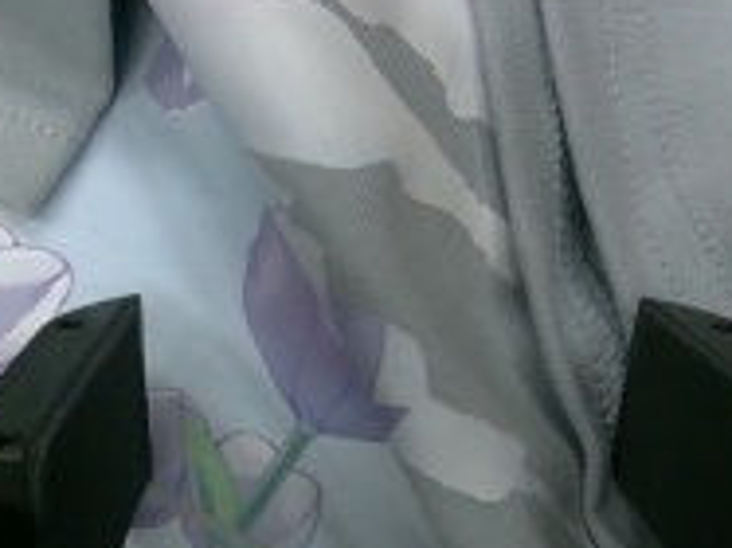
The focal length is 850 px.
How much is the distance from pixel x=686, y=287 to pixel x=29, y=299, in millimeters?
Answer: 79 millimeters
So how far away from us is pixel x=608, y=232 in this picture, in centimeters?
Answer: 10 centimeters
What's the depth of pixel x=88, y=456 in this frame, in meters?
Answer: 0.07 meters
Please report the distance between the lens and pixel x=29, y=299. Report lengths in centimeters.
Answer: 11 centimeters
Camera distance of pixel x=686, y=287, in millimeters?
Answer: 96 millimeters
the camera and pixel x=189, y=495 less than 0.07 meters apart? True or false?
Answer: false
